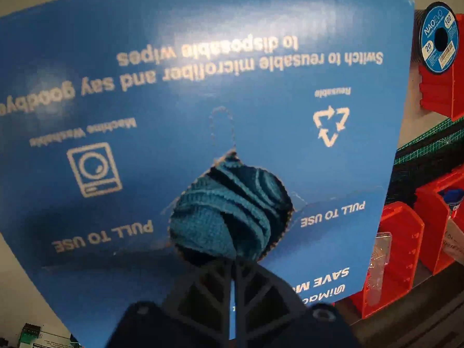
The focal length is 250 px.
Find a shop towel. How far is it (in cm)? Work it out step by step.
Position in the image: (221, 213)
Opposite edges: (210, 256), (255, 167)
Size in pixels = √((255 − 210)² + (256 − 167)²) = 100 px
Physical size ≈ 4.2 cm
Depth = focal length × physical size / size in pixels = 250 × 4.2 / 100 = 10.5 cm
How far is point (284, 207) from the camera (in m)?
0.114
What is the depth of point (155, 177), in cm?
8.9
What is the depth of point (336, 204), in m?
0.124
